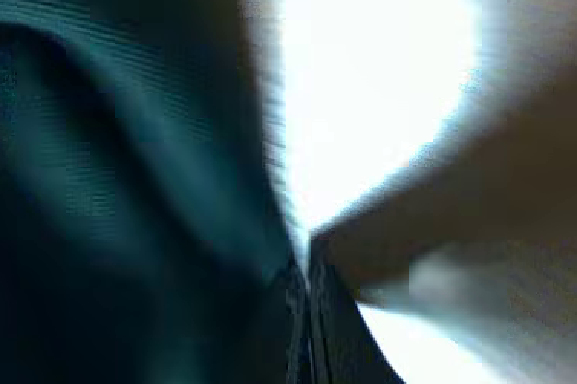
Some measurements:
how much further does the gripper need to advance to be level with the garment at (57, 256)
(Unit: cm)
Answer:
1.6 centimeters.
Sideways, where's the garment compared to the fingertips? (Unit: cm)
Answer:
Left 5.6 centimeters.
